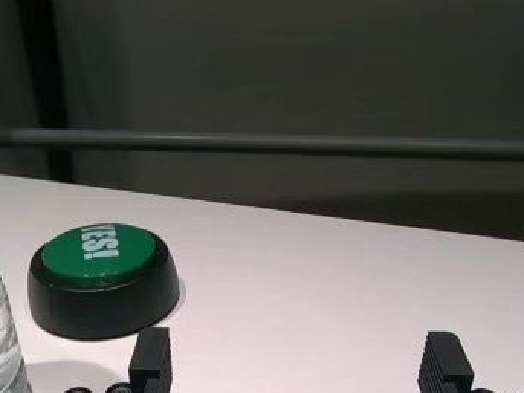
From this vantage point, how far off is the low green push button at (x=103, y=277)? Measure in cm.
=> 32.2 centimeters
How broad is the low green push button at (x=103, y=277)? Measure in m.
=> 0.082 meters
